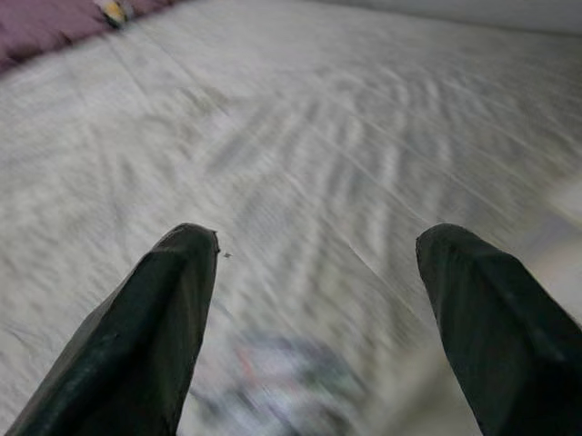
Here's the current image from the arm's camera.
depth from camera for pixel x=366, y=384 10.2 inches
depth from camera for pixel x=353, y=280 13.1 inches
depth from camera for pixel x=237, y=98 24.0 inches
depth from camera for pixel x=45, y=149 18.4 inches
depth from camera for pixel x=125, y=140 19.5 inches
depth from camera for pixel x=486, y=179 18.8 inches
